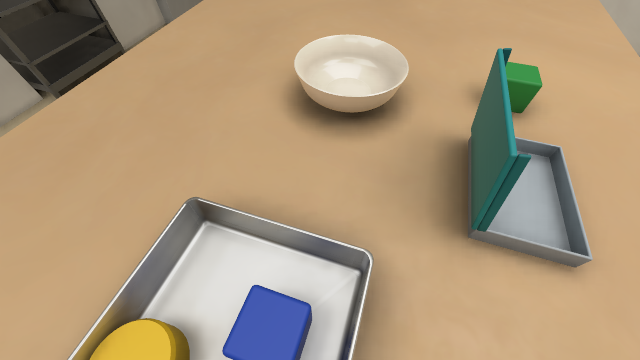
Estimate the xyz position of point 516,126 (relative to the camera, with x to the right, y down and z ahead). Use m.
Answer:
(0.278, -0.076, 0.383)

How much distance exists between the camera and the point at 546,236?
0.28 meters

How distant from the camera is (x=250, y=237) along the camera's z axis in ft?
0.90

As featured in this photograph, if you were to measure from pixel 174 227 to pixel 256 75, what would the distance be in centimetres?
30.6

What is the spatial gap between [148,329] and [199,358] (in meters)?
0.05

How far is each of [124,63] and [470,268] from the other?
1.992 feet

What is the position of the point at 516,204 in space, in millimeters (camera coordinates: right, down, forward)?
(219, 27, 302)

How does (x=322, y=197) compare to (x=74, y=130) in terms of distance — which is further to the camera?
(x=74, y=130)

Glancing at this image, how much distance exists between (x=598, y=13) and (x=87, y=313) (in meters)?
1.03

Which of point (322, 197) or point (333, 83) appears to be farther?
point (333, 83)

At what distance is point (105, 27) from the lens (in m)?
1.80

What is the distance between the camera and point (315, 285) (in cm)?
24.7

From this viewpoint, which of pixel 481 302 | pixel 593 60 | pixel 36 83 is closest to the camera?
pixel 481 302

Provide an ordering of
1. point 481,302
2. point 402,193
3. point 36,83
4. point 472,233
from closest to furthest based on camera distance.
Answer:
point 481,302, point 472,233, point 402,193, point 36,83

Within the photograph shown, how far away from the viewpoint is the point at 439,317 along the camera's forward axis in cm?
23.6

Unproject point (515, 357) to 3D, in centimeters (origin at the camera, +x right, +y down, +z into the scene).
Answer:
(15.8, 14.3, 21.8)

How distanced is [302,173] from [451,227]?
0.18 m

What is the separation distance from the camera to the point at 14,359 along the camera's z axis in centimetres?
21.6

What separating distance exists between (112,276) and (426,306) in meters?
0.29

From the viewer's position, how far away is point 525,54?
50.1 cm

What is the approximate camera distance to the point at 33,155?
346 mm

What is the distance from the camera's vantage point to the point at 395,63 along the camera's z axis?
15.98 inches

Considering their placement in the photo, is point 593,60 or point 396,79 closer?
point 396,79
